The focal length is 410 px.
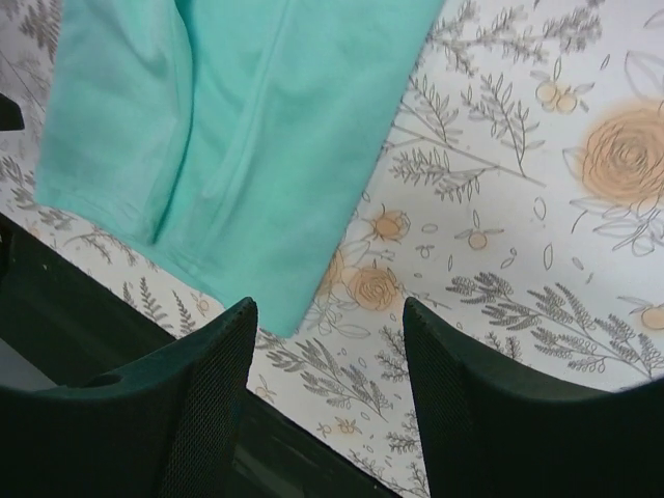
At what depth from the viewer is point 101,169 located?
29.1 centimetres

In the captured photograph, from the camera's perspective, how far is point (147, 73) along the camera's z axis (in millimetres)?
267

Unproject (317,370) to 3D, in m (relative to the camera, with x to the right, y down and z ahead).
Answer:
(-0.009, 0.076, 0.265)

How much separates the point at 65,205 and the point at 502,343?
315 millimetres

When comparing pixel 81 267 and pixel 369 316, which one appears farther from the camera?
pixel 81 267

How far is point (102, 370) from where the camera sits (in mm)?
341

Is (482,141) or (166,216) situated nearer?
(482,141)

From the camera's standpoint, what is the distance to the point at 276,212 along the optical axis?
244 millimetres

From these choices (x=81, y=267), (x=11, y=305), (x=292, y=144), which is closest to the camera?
(x=292, y=144)

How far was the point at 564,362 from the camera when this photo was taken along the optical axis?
0.21 meters

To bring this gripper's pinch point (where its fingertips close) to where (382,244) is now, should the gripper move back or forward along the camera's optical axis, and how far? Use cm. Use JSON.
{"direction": "forward", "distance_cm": 8.4}

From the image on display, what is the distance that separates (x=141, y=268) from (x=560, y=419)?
307 mm

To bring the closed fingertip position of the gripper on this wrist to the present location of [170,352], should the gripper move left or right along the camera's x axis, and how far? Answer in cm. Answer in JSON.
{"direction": "left", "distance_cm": 3.6}

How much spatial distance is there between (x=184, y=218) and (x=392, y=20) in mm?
165

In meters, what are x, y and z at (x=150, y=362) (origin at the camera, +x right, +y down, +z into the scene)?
(-0.039, 0.023, 0.087)

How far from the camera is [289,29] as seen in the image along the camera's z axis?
22.1 cm

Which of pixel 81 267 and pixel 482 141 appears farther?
pixel 81 267

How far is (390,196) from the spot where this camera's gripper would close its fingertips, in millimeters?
98

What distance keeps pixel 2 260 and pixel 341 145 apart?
0.33 meters

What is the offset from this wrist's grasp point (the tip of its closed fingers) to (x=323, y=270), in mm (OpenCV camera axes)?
(-4, -9, 92)

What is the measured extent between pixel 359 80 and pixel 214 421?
0.18 m

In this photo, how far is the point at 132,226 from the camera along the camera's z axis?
26.5 cm

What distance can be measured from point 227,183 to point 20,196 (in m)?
0.22

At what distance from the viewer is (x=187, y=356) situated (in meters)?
0.09

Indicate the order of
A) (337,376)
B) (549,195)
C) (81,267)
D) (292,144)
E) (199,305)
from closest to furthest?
(549,195), (292,144), (337,376), (199,305), (81,267)

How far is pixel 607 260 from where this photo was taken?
7.66 inches

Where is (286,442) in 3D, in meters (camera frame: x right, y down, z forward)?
(-0.032, 0.134, 0.287)
